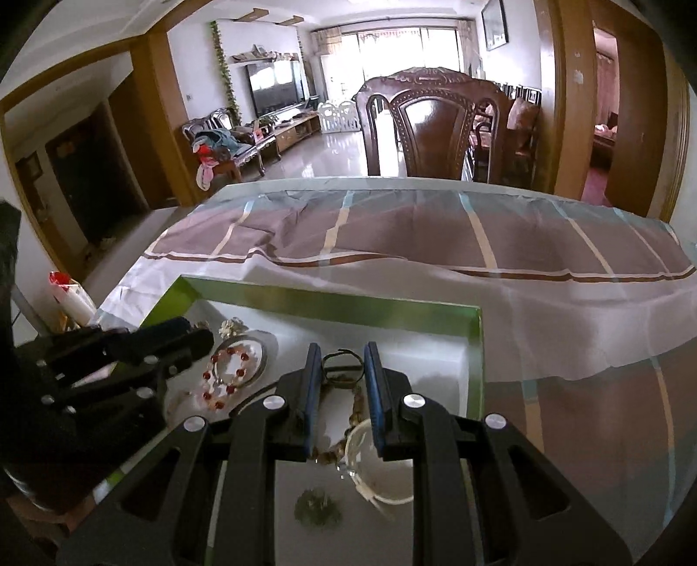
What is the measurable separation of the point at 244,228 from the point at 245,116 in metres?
3.81

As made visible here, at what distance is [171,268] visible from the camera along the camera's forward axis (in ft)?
1.26

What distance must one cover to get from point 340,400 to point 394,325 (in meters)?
0.07

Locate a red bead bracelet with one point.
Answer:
[227, 375]

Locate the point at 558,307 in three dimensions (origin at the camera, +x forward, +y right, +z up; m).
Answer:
(0.216, 0.225, -0.025)

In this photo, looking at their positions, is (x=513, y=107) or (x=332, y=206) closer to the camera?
(x=332, y=206)

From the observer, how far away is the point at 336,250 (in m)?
0.35

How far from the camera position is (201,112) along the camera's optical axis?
249.5cm

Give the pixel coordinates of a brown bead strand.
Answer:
[355, 414]

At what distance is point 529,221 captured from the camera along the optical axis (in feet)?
1.10

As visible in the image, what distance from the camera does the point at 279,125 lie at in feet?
11.55

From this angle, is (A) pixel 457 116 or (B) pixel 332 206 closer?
(B) pixel 332 206

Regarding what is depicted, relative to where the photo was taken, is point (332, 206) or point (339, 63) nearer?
point (332, 206)

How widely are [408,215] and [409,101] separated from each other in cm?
48.9

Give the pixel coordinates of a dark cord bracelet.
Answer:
[342,362]

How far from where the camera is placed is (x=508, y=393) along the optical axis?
6.93 inches

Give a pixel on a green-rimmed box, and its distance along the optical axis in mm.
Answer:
(331, 305), 201 mm

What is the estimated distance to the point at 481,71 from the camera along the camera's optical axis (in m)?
3.26

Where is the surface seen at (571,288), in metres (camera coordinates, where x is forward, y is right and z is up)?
(0.229, 0.265, -0.007)

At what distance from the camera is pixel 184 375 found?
0.23 m

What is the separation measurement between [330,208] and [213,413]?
0.34 meters
